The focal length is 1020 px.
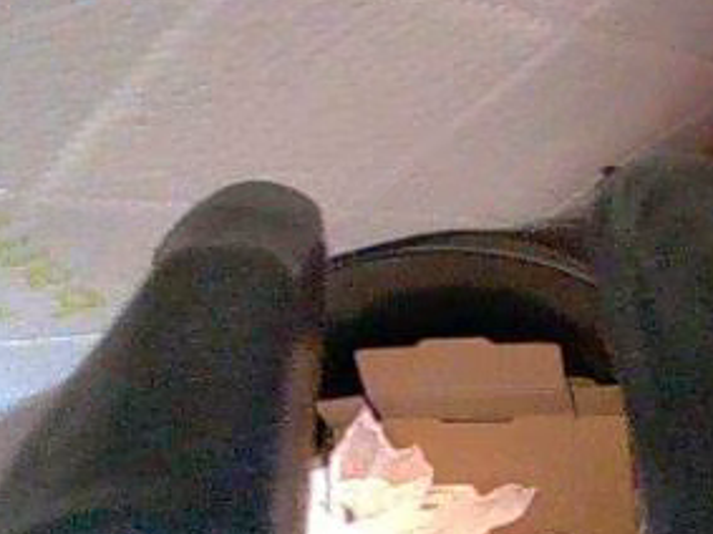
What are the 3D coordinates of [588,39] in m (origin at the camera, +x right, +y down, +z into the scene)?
(0.065, -0.063, 0.286)

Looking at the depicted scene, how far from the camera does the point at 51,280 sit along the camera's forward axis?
329 mm

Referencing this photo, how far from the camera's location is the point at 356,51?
253mm

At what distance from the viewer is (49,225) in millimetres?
292

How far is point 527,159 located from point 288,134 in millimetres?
108

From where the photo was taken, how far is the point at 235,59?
24.1cm

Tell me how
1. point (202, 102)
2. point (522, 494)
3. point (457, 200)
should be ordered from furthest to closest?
point (522, 494) → point (457, 200) → point (202, 102)

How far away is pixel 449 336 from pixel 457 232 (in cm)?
10.2

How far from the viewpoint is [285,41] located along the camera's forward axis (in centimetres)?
24.1

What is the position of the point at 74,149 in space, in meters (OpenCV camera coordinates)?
(-0.067, -0.028, 0.258)

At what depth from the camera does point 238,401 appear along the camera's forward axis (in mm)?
65

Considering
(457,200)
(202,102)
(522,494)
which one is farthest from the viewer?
(522,494)

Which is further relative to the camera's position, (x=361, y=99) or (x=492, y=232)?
(x=492, y=232)

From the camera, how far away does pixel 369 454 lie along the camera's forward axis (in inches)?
21.68

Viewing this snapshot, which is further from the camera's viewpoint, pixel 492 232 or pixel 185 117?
pixel 492 232

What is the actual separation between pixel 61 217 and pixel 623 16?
0.534 feet

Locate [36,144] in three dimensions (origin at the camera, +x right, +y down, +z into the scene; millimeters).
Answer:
(-74, -28, 250)

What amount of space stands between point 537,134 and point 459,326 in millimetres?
167

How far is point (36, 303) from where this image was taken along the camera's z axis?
0.341m

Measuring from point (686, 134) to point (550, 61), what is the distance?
110 mm

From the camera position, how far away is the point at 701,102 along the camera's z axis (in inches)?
13.95

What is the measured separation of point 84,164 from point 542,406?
0.325 metres
